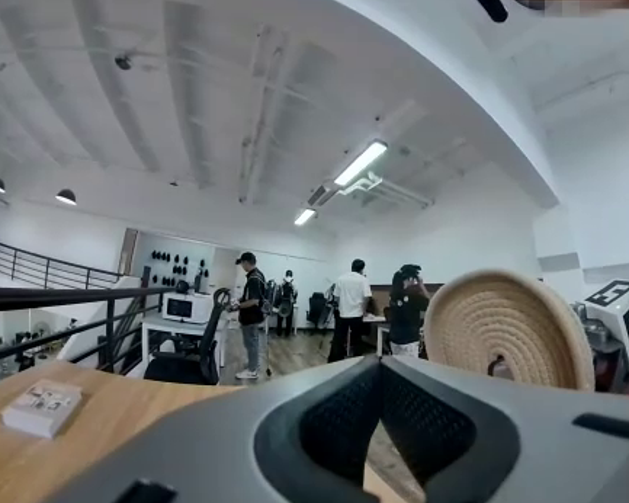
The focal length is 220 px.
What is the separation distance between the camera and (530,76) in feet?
3.589

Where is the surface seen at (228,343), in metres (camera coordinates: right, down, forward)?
(-1.741, 1.785, 4.226)

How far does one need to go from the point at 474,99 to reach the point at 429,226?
279.3cm

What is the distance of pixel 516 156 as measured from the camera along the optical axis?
96.7cm

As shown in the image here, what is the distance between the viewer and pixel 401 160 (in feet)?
9.756

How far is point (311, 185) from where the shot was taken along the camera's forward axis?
15.505 feet

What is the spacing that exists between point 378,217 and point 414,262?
5.195 feet

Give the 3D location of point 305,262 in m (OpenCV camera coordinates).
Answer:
(-0.247, 0.300, 6.168)

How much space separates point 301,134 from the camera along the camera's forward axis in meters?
3.200

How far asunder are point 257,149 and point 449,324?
3.969 metres

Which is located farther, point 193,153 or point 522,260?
point 193,153

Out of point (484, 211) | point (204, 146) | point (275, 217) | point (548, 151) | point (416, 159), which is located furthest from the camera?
point (275, 217)

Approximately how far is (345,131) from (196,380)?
328.4 cm

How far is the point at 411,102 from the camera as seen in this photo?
206.3cm

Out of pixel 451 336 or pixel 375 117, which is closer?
pixel 451 336

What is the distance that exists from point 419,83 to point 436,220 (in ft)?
9.213

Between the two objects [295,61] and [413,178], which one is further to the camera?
[413,178]

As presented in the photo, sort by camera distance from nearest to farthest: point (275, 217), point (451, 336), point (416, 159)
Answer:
point (451, 336), point (416, 159), point (275, 217)

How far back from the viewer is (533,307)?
11.0 cm

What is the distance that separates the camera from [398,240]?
13.054 ft

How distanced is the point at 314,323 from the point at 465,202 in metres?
4.806

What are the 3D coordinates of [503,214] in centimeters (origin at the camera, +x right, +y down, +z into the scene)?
(230.6, -47.9, 205.9)

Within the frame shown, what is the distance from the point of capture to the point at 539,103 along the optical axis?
125.0cm
